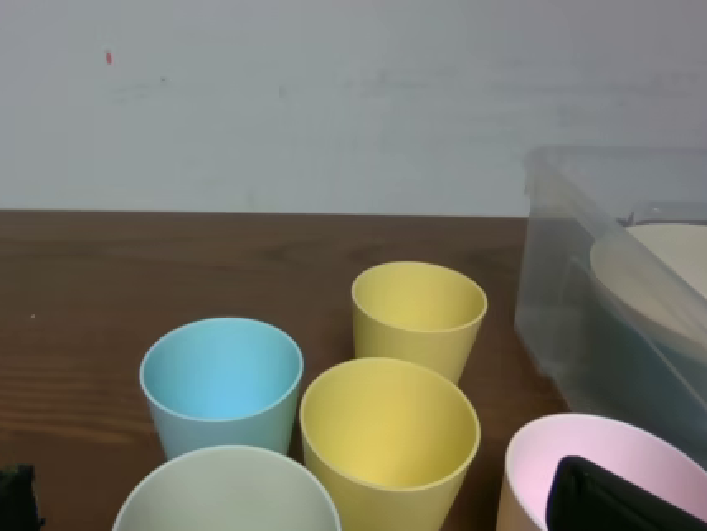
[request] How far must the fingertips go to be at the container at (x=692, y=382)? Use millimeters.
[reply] roughly 207 mm
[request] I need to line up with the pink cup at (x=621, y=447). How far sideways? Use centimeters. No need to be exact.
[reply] right by 14 cm
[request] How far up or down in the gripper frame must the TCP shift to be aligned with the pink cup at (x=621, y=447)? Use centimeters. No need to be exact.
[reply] down by 8 cm
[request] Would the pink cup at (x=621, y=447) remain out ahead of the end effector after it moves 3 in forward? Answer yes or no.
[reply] yes
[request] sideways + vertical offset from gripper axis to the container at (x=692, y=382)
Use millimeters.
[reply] right by 168 mm; down by 54 mm
